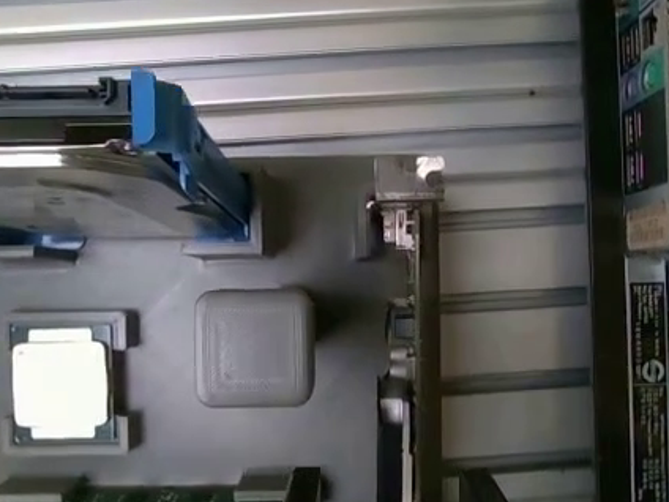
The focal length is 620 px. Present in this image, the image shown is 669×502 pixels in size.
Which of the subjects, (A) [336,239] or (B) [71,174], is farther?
(A) [336,239]

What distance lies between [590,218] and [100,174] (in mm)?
215

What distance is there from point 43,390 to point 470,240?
20.9 centimetres

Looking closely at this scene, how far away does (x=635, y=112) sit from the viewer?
0.268m

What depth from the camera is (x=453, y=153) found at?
11.89 inches

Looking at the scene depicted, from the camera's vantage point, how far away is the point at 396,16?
0.306 meters

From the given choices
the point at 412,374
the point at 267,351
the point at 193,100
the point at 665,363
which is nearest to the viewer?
the point at 267,351

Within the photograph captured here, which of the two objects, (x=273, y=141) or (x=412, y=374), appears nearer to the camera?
(x=412, y=374)

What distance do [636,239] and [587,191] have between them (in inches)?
1.22

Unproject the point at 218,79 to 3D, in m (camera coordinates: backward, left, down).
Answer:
(-0.306, 0.056, -0.082)

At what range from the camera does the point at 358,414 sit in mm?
289

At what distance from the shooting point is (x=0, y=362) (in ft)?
0.953

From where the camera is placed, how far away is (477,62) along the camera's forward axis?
30.5 cm

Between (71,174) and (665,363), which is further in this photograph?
(665,363)

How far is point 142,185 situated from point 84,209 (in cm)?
4.9

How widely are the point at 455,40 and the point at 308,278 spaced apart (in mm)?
135

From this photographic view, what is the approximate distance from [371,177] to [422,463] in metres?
0.136

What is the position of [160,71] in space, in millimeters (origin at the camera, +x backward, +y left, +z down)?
(-308, 84, -86)

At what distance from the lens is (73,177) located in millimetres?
159

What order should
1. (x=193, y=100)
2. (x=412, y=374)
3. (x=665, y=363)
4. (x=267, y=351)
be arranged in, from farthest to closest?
(x=193, y=100) → (x=665, y=363) → (x=412, y=374) → (x=267, y=351)

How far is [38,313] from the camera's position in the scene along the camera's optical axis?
285mm

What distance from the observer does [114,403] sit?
287 mm

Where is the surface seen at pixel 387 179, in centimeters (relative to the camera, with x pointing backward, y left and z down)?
(-17.3, -1.5, -1.9)
